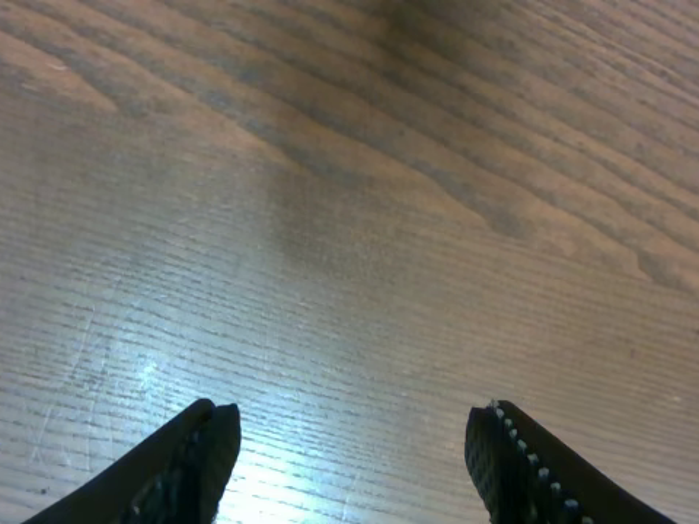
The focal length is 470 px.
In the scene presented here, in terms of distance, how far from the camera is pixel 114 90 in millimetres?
184

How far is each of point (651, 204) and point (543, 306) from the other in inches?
2.83

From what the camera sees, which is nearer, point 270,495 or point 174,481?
point 174,481

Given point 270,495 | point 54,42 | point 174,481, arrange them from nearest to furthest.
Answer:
1. point 174,481
2. point 54,42
3. point 270,495

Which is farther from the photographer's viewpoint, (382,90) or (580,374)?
(580,374)

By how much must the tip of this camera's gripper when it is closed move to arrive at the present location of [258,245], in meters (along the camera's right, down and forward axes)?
(-0.038, -0.041, 0.105)

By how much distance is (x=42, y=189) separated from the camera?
0.608 ft

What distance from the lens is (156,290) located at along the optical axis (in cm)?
19.6

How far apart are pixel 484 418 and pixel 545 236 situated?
0.503ft

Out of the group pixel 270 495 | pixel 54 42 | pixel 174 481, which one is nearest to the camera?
pixel 174 481

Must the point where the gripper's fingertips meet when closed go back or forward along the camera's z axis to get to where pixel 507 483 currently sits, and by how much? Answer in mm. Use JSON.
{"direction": "back", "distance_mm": 31}

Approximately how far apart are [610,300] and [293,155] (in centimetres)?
16.6

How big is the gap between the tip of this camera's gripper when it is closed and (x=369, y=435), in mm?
132

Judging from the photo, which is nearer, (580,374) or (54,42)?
(54,42)

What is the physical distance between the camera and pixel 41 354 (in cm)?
19.3

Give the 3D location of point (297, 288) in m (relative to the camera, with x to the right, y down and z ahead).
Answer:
(-0.022, 0.012, 0.205)

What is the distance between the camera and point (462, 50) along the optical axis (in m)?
0.201

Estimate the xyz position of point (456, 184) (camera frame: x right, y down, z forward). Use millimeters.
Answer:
(47, -34, 209)

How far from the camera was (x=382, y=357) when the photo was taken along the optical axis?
214 mm

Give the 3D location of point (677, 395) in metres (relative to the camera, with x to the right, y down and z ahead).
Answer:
(0.169, 0.069, 0.239)

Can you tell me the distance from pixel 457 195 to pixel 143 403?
0.536 feet

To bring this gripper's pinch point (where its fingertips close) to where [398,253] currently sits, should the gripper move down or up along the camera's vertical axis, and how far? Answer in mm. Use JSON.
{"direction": "up", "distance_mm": 37}

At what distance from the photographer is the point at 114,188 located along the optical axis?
18.9 cm

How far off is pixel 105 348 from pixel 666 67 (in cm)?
27.9

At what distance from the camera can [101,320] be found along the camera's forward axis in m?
0.195

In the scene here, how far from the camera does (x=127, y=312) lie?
0.196 m

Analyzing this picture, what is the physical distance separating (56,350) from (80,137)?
0.285 feet
